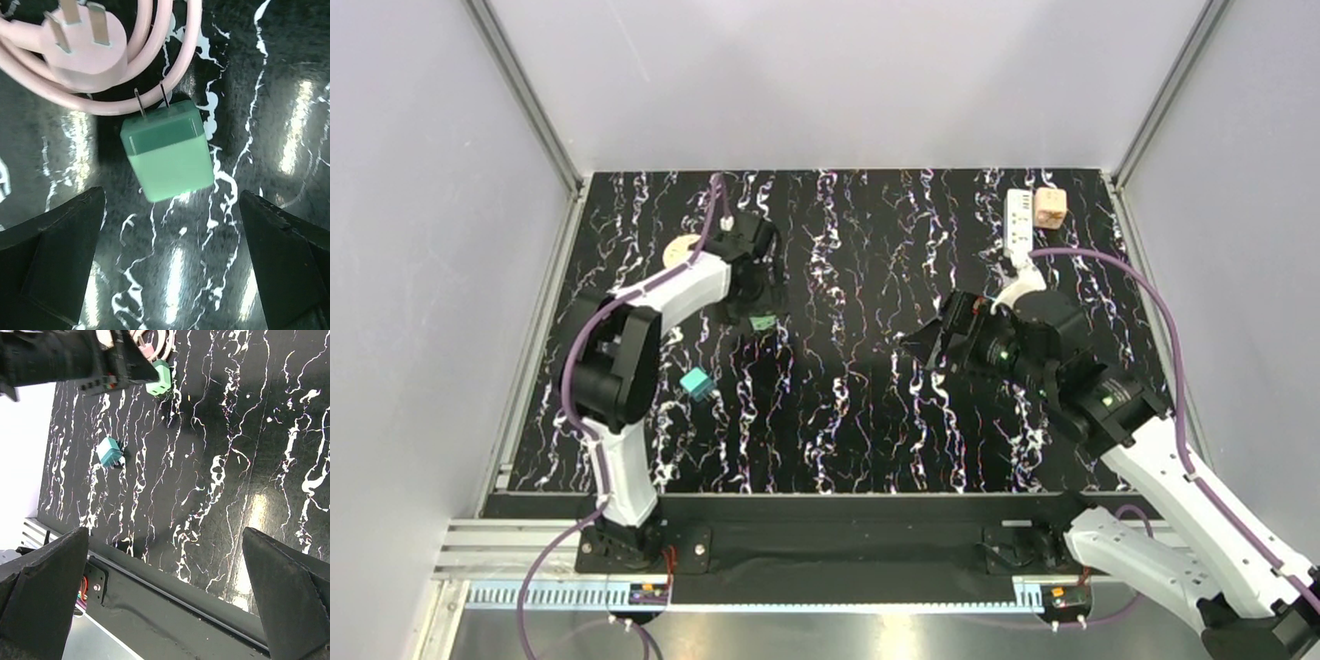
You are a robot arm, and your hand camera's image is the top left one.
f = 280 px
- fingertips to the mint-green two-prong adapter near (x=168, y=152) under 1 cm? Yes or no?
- No
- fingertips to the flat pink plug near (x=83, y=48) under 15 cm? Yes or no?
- Yes
